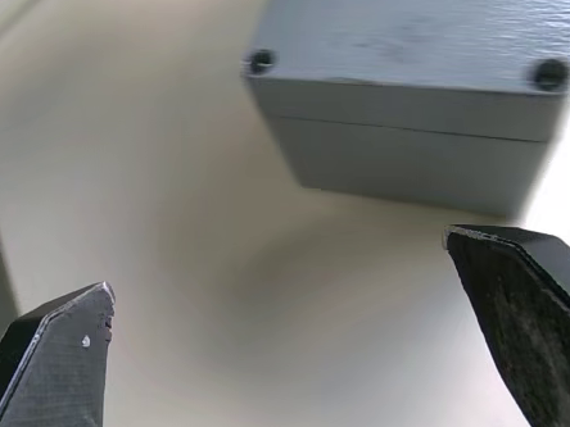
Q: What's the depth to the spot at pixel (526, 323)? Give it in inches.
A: 3.1
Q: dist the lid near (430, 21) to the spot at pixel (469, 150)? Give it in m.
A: 0.031
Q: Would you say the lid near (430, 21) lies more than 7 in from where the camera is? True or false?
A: false
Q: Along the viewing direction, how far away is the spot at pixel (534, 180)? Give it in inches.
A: 5.0
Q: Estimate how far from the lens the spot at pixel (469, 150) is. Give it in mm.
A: 123
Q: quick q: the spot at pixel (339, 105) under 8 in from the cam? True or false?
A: true
